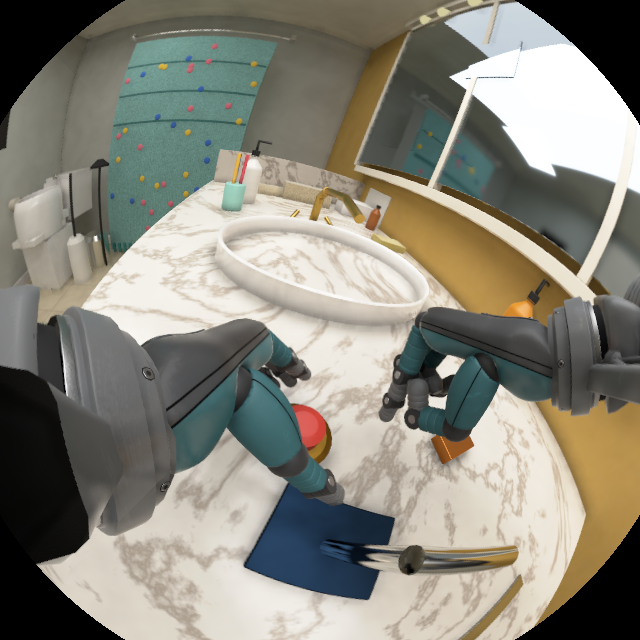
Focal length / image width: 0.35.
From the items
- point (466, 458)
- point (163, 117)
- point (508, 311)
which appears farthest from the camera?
point (163, 117)

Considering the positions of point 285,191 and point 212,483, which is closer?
point 212,483

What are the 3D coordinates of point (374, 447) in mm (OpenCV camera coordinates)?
(60, 140, 216)

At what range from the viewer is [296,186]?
99.9cm

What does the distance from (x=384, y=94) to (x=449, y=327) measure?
5.331 feet

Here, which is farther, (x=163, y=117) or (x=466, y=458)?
(x=163, y=117)

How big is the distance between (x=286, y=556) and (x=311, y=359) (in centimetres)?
22.8

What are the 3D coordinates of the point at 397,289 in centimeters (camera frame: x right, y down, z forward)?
(20.0, -7.9, 55.6)

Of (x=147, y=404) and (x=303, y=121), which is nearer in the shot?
(x=147, y=404)

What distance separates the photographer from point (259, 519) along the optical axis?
13.0cm

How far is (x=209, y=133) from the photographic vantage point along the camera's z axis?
1242 mm

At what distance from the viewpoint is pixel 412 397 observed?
0.148 metres

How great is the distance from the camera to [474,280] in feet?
1.991

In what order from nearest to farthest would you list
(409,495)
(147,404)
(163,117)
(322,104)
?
(147,404) → (409,495) → (163,117) → (322,104)

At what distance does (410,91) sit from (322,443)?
1455 mm

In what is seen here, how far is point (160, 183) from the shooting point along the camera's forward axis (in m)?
1.381

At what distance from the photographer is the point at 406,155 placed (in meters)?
0.775

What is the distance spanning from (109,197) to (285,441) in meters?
2.579

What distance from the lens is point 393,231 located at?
3.318 ft

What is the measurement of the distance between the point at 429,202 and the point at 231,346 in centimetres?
99.0

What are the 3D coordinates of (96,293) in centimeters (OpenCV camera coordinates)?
(-35.6, -4.2, 23.2)

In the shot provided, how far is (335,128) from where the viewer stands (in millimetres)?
1686

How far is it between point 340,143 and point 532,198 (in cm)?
192.4
